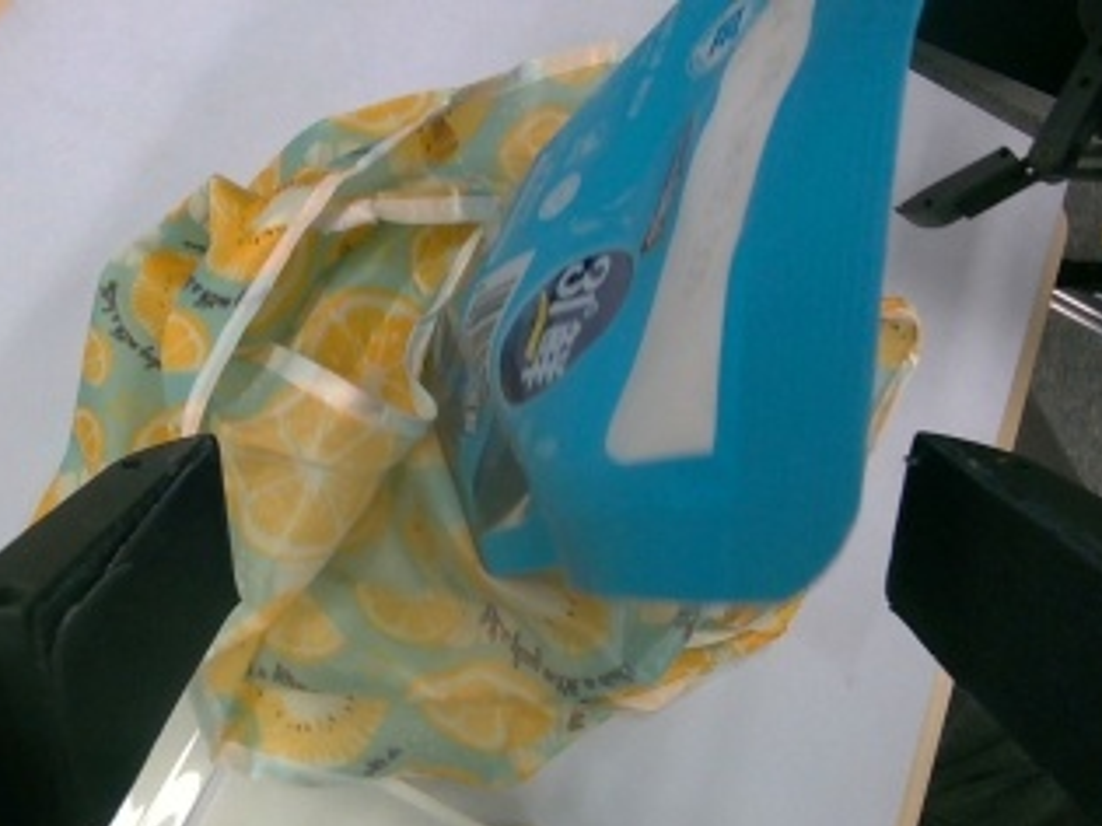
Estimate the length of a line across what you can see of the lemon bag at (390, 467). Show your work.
Real size ≈ 23.3 cm
Endpoints: (284, 148), (496, 782)
Size in pixels = √((496 − 284)² + (782 − 148)²) = 669 px
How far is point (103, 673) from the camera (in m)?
0.067
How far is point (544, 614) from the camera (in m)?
0.192
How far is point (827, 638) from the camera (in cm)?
32.7
